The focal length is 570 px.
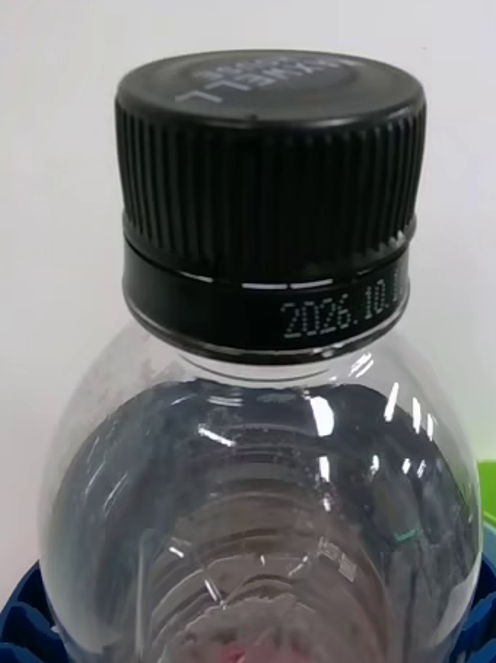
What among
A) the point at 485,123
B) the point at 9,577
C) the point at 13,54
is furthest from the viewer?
the point at 485,123

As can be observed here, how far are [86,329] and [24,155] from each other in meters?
0.108

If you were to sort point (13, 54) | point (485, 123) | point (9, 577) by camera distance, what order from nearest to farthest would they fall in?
point (13, 54), point (9, 577), point (485, 123)

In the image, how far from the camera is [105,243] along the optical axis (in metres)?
0.361

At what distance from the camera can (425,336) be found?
505 mm

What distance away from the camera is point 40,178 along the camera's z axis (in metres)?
0.337

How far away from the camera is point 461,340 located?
20.75 inches

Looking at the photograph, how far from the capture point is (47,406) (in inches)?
14.32

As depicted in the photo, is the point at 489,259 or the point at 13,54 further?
the point at 489,259

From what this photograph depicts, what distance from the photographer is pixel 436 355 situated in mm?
517

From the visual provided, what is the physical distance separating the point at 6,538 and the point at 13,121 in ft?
0.838

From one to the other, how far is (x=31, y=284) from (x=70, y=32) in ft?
0.477

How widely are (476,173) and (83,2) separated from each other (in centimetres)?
32.9

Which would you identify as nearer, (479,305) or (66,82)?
(66,82)

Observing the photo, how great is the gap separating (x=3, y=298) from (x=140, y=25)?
18.2 centimetres

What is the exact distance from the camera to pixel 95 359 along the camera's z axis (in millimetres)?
366

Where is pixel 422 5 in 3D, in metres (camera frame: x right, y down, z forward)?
(0.129, -0.241, 0.422)

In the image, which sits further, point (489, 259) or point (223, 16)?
point (489, 259)

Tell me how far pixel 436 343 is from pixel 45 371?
1.097ft

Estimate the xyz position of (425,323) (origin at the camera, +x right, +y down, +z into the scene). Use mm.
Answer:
(156, -7, 501)

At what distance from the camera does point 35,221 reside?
0.340 meters

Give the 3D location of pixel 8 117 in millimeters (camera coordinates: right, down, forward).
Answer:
(-134, -119, 325)

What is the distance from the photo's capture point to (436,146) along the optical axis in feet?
1.508
